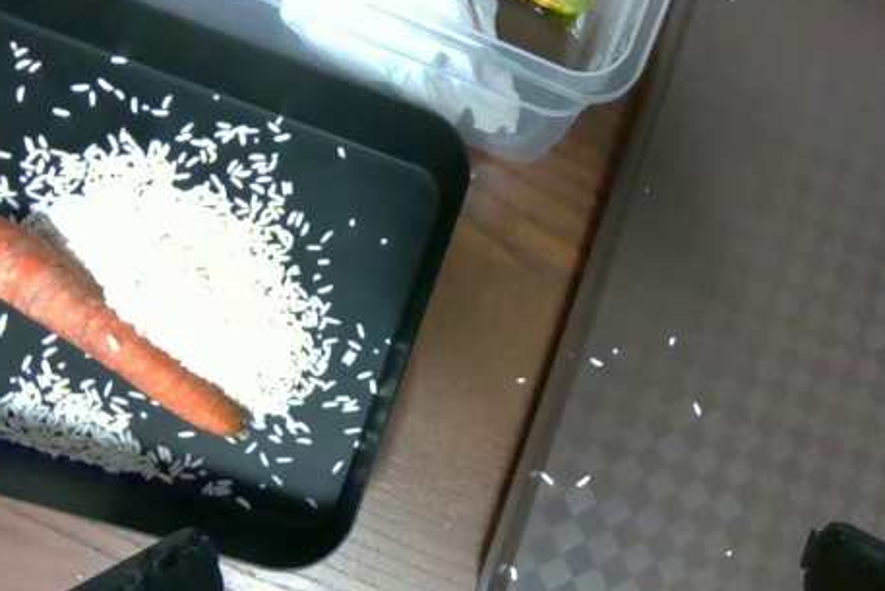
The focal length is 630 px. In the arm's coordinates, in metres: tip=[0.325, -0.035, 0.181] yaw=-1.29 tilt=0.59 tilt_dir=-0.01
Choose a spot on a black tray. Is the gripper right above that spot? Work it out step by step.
Black tray: pixel (394, 185)
Where the gripper would land: (423, 457)
Error right in the image ~ -0.017 m
Error up in the image ~ 0.122 m
Image right, in the arm's axes = (cos(yaw), sin(yaw)) = (cos(-1.29), sin(-1.29)) = (0.277, -0.961)
Image up, in the arm's axes = (-sin(yaw), cos(yaw)) = (0.961, 0.277)
Move = error right * image right + error up * image up = -0.017 * (0.277, -0.961) + 0.122 * (0.961, 0.277) = (0.113, 0.050) m
Target = tip + move = (0.325, -0.035) + (0.113, 0.050) = (0.438, 0.015) m
Length of the move = sqrt(0.113**2 + 0.050**2) = 0.124 m
Lined up (within 0.02 m)? 0.124 >= 0.02, so no
